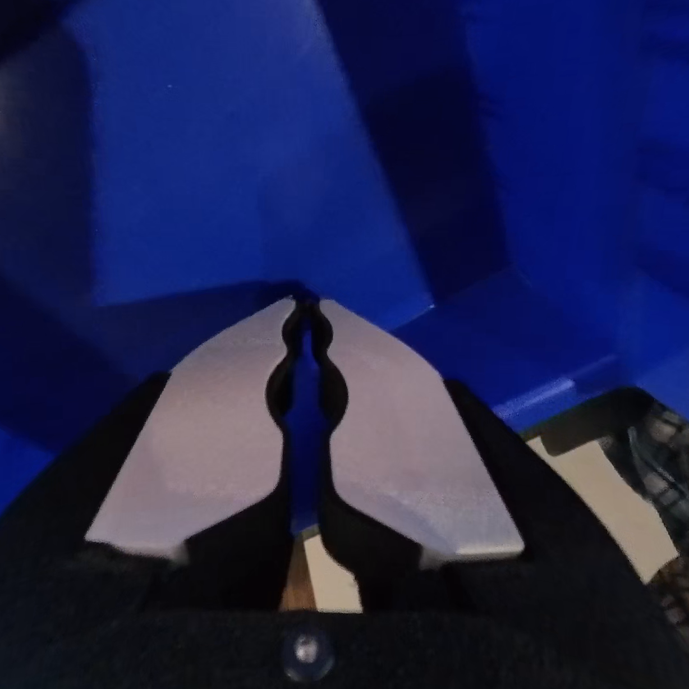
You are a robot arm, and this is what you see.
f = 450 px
distance camera the spot at pixel (17, 265)

Around 4.6 inches.

please estimate depth for the spot at pixel (396, 455)

The spot at pixel (396, 455) sits about 3.1 inches away.

What distance separates the spot at pixel (429, 478) from the camera?

Somewhere near 3.0 inches.

How far away does the spot at pixel (139, 236) sit from the point where this was shot?

It's roughly 4.8 inches from the lens.

Distance from the spot at pixel (429, 478) to the spot at pixel (595, 339)?

Around 3.6 inches, point to point.

Compared with the spot at pixel (248, 262), is the spot at pixel (469, 271) closer to the camera?

No.

